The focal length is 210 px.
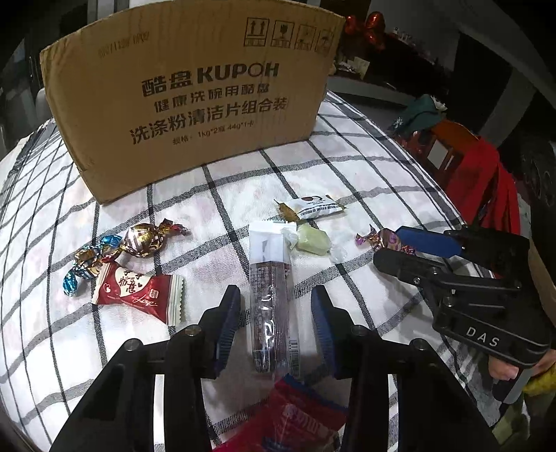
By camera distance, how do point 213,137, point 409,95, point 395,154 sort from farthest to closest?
1. point 409,95
2. point 395,154
3. point 213,137

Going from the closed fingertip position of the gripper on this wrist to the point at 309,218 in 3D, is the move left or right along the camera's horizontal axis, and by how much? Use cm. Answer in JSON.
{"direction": "right", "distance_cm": 2.5}

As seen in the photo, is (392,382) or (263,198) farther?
(263,198)

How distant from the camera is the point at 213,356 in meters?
0.068

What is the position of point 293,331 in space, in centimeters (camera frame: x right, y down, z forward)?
(1.1, 5.8, 12.2)

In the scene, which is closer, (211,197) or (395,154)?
(211,197)

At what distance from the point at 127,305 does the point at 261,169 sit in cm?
15.7

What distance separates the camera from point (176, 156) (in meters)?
0.157

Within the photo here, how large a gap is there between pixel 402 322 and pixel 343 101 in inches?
14.47

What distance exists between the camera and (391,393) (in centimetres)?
10.2

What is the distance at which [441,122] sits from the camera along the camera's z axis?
1.067ft

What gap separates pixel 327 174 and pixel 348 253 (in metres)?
0.088

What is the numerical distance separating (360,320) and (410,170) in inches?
8.80

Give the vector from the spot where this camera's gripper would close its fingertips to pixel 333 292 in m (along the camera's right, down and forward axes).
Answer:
(0.040, 0.003, 0.008)

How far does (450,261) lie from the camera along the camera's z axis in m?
0.170

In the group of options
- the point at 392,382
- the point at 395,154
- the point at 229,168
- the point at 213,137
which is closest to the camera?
the point at 392,382

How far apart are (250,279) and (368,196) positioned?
142 mm

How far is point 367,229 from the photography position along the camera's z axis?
0.172 metres

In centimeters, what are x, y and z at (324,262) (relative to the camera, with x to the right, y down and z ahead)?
(3.5, 1.9, 15.0)

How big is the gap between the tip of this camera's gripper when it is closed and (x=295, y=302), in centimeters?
1.5

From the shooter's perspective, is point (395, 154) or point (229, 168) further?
point (395, 154)

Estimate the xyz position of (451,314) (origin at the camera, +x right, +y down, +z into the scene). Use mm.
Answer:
(82, 36, 69)

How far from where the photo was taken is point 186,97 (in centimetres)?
11.8

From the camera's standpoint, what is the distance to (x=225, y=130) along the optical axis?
16.3 centimetres

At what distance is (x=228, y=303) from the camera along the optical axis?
10.3cm

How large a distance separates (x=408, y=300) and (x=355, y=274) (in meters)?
0.054

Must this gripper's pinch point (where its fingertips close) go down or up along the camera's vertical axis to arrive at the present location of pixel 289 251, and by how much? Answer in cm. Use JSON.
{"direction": "up", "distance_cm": 2.5}
